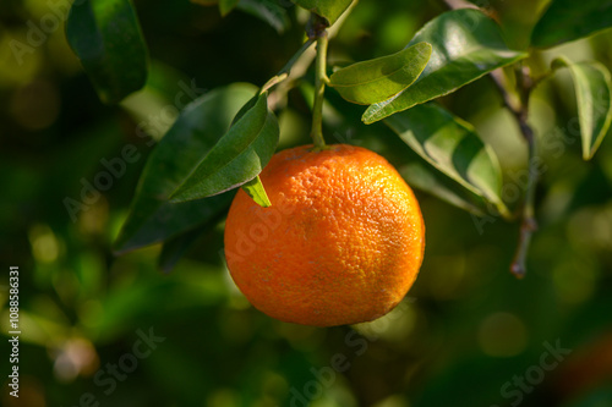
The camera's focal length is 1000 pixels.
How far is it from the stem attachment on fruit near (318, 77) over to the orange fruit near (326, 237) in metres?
About 0.051 meters, straight-line.
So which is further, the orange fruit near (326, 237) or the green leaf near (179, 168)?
It's the green leaf.
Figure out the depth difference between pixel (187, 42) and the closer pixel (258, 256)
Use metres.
Pixel (187, 42) is farther by 0.216 meters.
